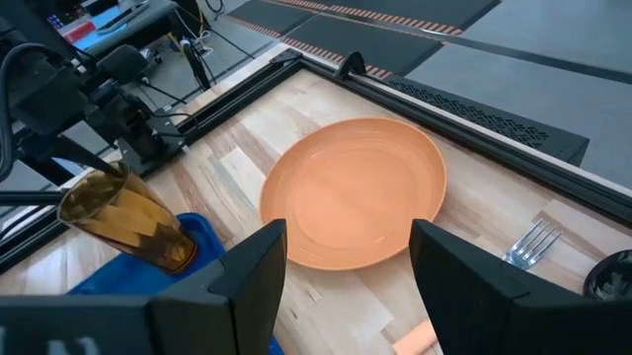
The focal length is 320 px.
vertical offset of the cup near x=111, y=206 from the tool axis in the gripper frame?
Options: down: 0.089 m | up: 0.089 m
down: 0.089 m
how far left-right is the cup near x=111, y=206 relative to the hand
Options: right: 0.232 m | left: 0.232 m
left: 0.232 m
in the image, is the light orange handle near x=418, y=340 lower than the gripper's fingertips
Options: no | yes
yes
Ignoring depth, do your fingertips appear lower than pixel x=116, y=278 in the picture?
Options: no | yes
no
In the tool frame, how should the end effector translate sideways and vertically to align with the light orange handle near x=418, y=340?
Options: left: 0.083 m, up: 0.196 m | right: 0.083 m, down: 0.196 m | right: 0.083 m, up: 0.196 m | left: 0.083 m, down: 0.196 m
right: 0.083 m, down: 0.196 m
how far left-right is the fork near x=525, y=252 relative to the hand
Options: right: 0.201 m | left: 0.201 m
right: 0.201 m
